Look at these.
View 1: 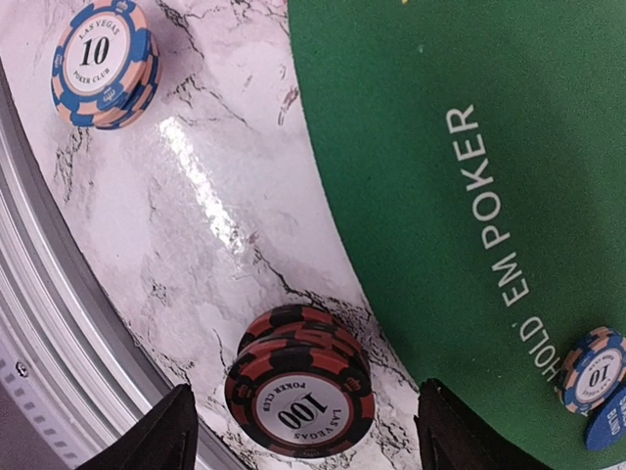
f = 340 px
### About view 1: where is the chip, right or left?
Left

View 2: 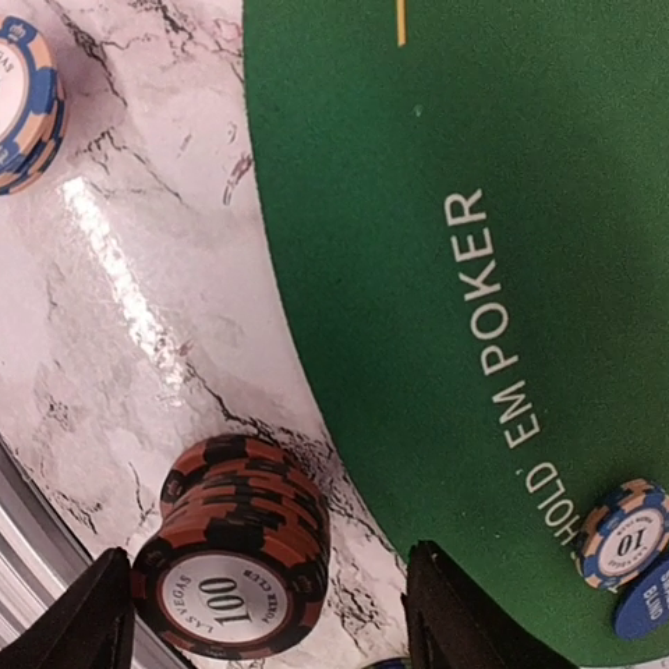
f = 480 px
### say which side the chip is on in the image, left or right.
Right

